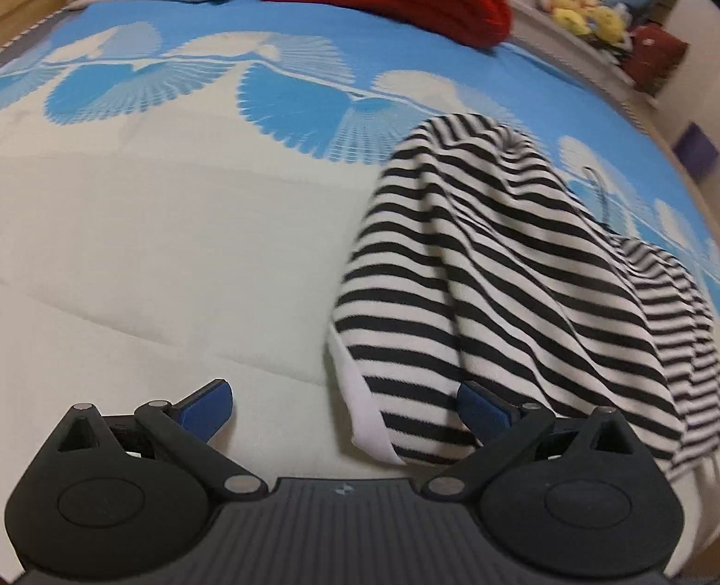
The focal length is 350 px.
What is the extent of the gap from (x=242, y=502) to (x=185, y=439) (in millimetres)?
30

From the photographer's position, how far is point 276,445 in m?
0.181

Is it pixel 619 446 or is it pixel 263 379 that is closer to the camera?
pixel 619 446

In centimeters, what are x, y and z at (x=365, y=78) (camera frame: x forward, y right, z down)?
(41.1, 1.0, -28.9)

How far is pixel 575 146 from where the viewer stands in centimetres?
50.1

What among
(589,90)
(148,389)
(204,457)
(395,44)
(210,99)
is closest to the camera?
(204,457)

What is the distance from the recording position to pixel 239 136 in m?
0.293

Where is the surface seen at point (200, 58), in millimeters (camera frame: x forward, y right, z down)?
(363, -214, -323)

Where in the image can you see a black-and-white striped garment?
[487, 286]

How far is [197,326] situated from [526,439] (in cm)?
19.2

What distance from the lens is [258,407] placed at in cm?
19.0

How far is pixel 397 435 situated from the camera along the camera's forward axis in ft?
0.481

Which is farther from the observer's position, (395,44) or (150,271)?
(395,44)

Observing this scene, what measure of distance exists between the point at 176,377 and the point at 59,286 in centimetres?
12.1

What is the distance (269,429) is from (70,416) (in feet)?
0.411

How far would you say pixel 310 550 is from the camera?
0.044m

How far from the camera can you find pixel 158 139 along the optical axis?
0.270 meters

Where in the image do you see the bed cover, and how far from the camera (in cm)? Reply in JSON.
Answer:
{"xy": [147, 248], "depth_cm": 21.6}

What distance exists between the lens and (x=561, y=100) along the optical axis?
2.128 feet
